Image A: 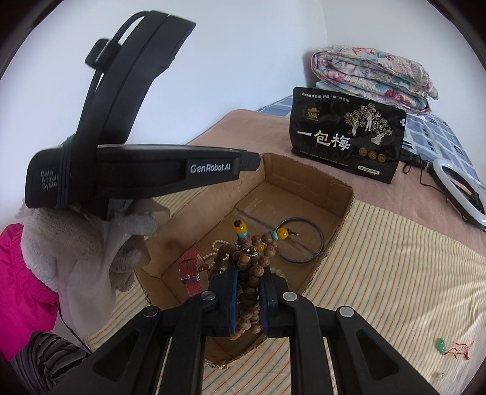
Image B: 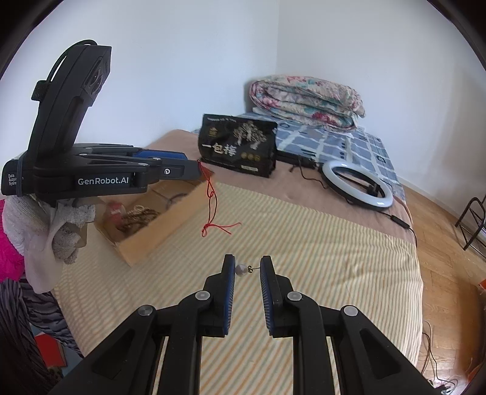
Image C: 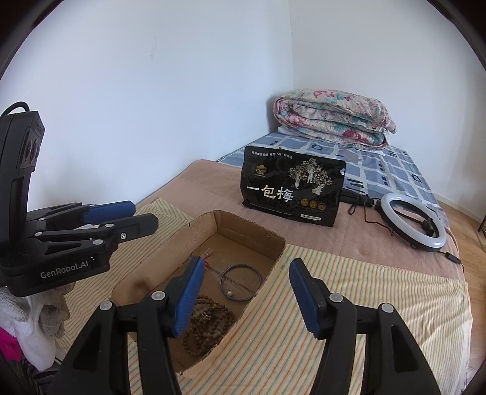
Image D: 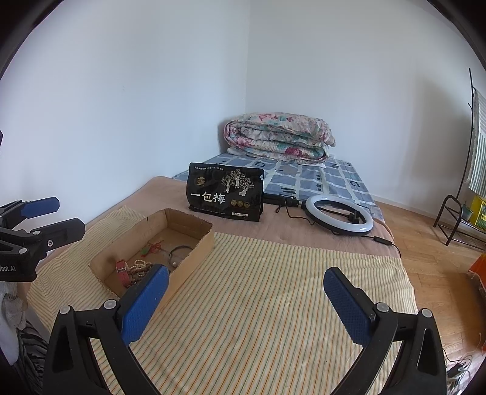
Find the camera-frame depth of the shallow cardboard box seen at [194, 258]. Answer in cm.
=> 35.8
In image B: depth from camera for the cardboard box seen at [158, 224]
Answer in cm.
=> 29.4
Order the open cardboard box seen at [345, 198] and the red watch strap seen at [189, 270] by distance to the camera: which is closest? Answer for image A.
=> red watch strap
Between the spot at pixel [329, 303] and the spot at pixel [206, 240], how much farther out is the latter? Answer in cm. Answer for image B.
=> 8.9
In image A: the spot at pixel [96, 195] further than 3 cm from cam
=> Yep.
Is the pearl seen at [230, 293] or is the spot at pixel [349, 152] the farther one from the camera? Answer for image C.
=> spot at pixel [349, 152]
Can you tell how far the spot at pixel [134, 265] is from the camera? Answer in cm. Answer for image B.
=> 28.2
